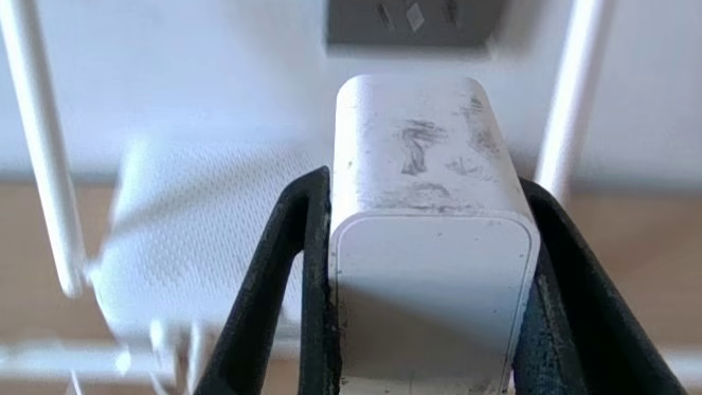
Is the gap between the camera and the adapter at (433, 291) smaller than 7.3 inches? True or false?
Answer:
true
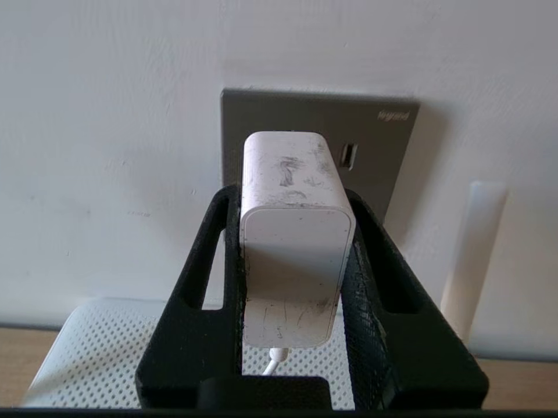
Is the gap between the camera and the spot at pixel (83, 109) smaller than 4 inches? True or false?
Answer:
false
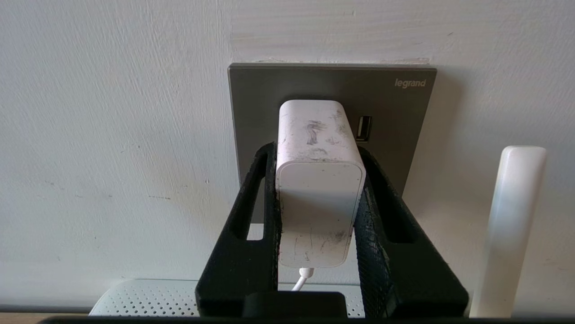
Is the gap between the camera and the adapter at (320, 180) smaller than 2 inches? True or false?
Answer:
false
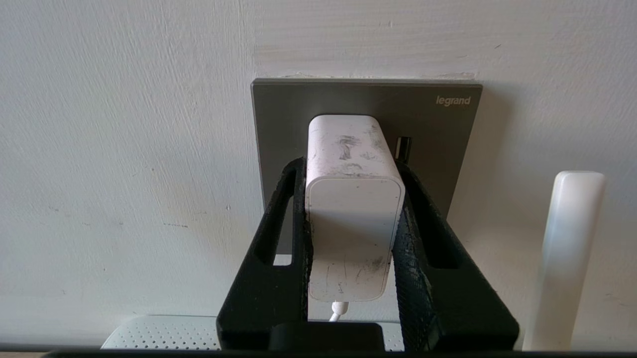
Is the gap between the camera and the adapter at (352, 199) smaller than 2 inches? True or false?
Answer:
false
